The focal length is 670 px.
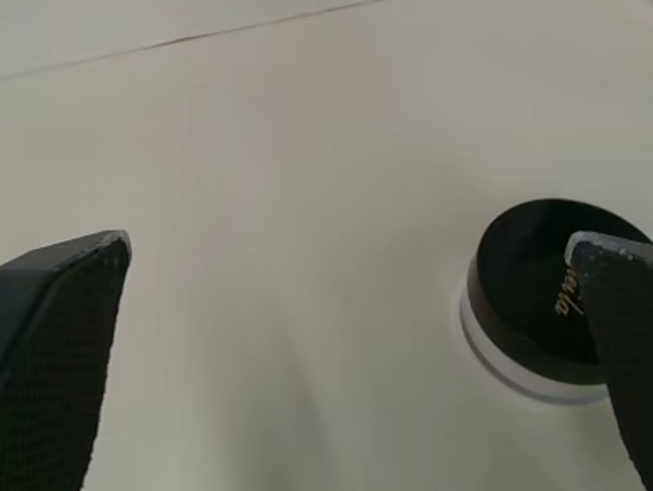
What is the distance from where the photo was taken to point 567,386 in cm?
17.4

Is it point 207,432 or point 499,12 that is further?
point 499,12

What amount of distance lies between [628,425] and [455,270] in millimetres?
112

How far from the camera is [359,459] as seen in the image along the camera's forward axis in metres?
0.17

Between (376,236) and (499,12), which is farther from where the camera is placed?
(499,12)

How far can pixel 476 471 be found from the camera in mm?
164

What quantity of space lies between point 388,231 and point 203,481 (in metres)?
0.09

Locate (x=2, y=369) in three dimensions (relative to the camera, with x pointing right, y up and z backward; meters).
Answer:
(-0.030, -0.011, -0.061)

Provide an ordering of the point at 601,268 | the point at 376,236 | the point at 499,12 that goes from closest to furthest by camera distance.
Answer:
the point at 601,268, the point at 376,236, the point at 499,12

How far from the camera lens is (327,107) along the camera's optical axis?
0.24m

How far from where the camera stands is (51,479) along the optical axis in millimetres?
71

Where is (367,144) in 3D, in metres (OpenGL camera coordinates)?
(0.014, 0.035, -0.231)

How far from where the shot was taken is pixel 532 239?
180mm

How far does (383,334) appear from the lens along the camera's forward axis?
18.7 centimetres

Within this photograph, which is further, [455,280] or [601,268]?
[455,280]

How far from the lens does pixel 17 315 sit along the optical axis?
2.62 inches

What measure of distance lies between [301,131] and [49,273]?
168 mm

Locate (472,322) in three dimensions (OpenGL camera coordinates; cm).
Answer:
(4.0, -2.1, -18.6)

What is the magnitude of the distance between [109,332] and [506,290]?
111mm

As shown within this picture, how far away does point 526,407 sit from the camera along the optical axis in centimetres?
17.4

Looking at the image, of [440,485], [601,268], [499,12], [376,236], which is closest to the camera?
[601,268]

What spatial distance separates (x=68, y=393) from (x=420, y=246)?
0.466 ft

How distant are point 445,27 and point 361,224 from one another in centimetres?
11.2
